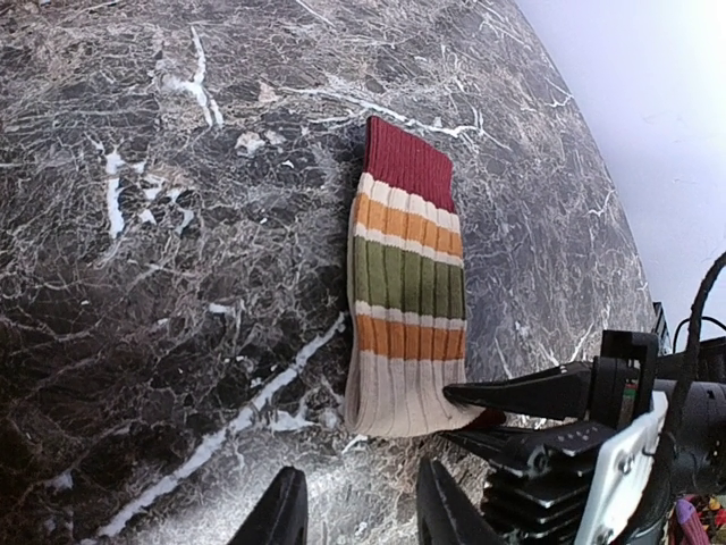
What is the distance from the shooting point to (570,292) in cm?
33.1

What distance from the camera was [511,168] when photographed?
32.2 cm

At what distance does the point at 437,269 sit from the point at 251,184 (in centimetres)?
10.8

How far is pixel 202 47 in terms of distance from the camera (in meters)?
0.176

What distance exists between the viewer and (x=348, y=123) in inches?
8.69

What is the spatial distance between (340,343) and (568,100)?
0.584 m

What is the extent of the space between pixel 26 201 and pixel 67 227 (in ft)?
0.073

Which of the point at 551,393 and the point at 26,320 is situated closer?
the point at 26,320

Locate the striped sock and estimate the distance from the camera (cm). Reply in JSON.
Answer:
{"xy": [408, 278], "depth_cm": 19.9}

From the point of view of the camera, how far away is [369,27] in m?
0.263

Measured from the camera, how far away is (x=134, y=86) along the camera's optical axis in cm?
15.0

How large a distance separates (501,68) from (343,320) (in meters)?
0.375

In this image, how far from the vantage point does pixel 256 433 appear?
0.147 meters

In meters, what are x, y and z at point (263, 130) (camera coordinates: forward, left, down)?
(0.186, 0.046, -0.073)

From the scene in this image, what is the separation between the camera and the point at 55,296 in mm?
115

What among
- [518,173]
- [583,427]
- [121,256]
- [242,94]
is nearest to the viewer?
[583,427]

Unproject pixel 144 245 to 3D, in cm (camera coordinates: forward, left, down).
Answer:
(14.0, 8.3, -1.1)

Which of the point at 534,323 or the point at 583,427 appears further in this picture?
the point at 534,323
